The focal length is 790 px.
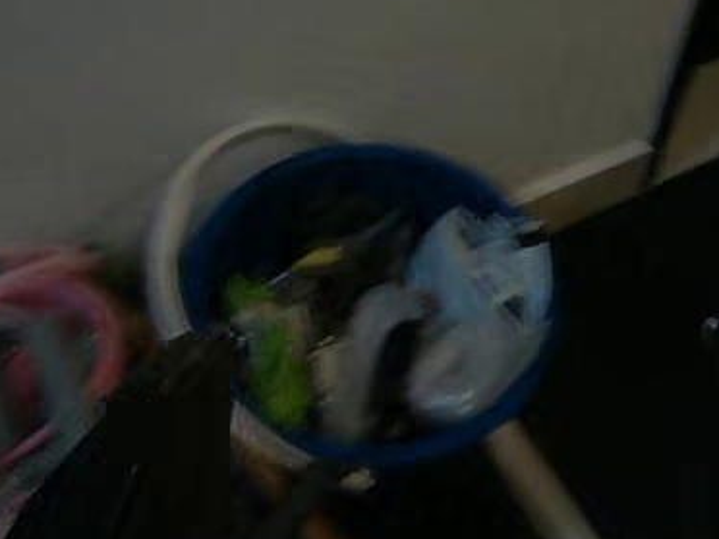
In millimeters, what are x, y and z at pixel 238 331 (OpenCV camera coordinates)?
(-98, 51, 663)

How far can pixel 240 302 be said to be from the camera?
679 millimetres

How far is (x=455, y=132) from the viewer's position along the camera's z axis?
33.52 inches

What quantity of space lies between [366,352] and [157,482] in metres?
0.588

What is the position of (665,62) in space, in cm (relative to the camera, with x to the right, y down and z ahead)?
(36.3, -24.5, 90.6)

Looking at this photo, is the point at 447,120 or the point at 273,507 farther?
the point at 447,120

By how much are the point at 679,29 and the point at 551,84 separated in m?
0.167

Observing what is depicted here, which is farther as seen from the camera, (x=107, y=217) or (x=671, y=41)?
(x=671, y=41)

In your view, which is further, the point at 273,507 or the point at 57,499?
the point at 273,507

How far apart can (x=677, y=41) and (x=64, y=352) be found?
0.723m

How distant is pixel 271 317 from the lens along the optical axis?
0.664 m

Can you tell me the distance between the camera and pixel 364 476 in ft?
2.000

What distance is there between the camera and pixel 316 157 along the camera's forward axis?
2.407 feet

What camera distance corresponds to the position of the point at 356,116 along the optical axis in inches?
30.23

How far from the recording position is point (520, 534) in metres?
0.843

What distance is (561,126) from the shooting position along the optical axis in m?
0.922

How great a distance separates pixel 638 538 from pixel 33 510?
2.787 ft

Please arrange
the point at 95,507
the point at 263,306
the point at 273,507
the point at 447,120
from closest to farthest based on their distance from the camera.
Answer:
the point at 95,507 → the point at 273,507 → the point at 263,306 → the point at 447,120

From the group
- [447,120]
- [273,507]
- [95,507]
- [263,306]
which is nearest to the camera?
[95,507]

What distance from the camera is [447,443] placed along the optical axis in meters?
0.612

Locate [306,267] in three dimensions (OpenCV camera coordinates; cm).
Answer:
(-4.6, -0.2, 71.1)

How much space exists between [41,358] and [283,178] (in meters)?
0.250

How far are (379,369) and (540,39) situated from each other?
0.388 m
